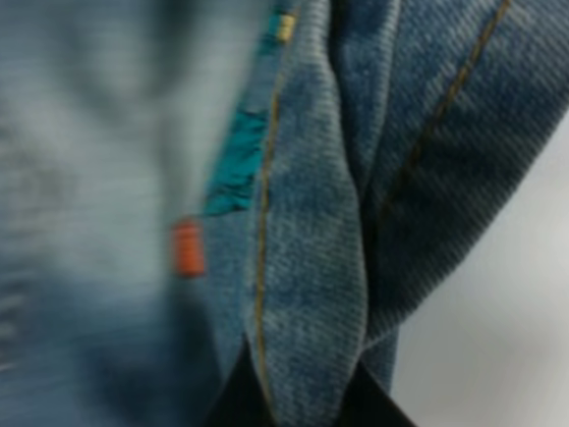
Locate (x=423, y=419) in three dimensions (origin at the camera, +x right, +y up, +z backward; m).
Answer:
(0.062, -0.091, -0.278)

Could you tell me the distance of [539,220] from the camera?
0.271 meters

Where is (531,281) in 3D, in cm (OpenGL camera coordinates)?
(10.9, -3.0, -27.8)

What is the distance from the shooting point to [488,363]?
28.1 cm

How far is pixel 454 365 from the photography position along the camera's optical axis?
0.275m

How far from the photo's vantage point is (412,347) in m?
0.266

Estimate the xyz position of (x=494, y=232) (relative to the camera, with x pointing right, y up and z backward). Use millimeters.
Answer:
(88, -8, -264)

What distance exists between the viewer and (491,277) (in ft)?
0.885

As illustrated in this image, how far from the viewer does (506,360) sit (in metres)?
0.285

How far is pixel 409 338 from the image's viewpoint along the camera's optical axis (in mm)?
265

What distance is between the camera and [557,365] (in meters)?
0.296

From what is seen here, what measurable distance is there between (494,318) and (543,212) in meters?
0.050

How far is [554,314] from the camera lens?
0.943 feet
